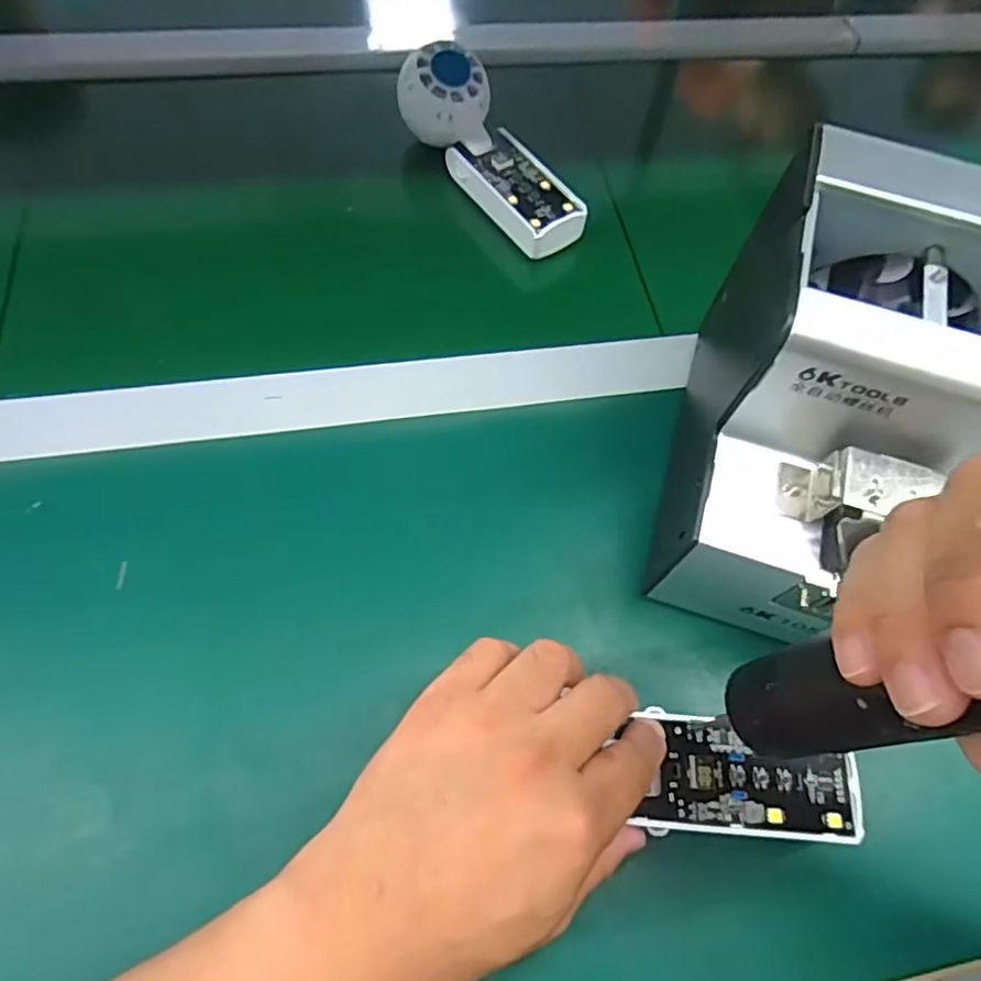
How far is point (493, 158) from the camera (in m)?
0.43
